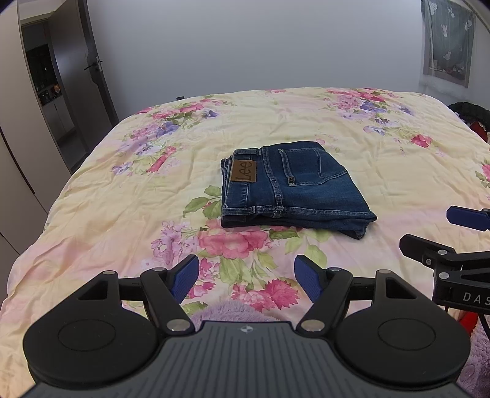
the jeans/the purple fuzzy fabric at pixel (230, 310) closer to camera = purple fuzzy fabric
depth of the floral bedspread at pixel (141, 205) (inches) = 18.2
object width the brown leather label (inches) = 2.0
